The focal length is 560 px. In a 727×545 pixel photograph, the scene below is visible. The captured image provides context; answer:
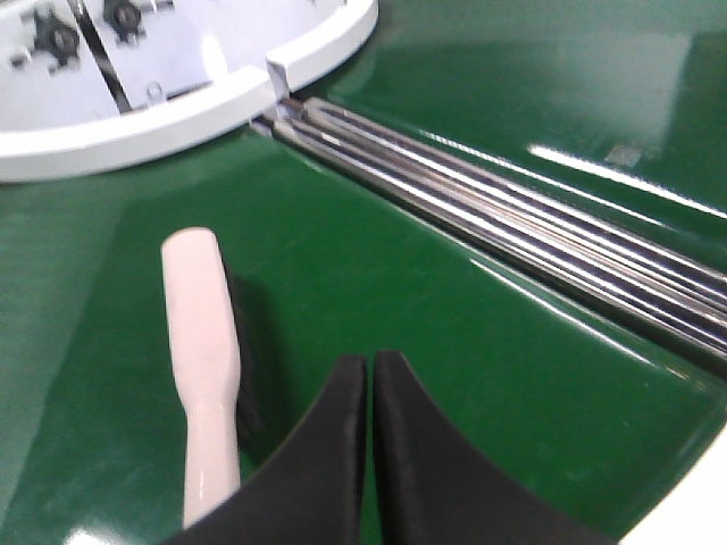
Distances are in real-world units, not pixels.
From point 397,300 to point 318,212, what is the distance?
124 millimetres

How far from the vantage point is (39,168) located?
21.67 inches

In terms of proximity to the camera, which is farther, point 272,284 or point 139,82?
point 139,82

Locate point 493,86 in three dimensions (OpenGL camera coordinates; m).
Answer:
(0.140, 0.181, -0.609)

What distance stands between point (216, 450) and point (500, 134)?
0.41 meters

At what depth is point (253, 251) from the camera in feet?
1.50

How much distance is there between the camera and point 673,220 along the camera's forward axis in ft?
1.43

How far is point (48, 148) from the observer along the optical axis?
538 millimetres

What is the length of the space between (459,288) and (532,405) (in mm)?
100

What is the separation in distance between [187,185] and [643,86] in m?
0.46

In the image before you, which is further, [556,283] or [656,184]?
[656,184]

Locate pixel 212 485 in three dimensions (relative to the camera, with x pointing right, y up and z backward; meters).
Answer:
(-0.064, -0.098, -0.239)

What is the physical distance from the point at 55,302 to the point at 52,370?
2.73 inches

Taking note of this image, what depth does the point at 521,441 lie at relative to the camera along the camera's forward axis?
314mm

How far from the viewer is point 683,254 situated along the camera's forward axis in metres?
0.41

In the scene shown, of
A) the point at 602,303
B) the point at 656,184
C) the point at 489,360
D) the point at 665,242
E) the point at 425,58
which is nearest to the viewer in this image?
the point at 489,360

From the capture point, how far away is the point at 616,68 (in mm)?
605

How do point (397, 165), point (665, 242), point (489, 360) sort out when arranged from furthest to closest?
point (397, 165), point (665, 242), point (489, 360)

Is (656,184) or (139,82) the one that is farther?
(139,82)

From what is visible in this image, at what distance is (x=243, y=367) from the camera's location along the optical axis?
14.08 inches

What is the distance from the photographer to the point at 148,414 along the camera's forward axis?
357 mm

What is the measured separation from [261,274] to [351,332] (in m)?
0.10

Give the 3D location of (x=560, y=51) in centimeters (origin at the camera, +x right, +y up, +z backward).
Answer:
(22.5, 23.2, -64.9)
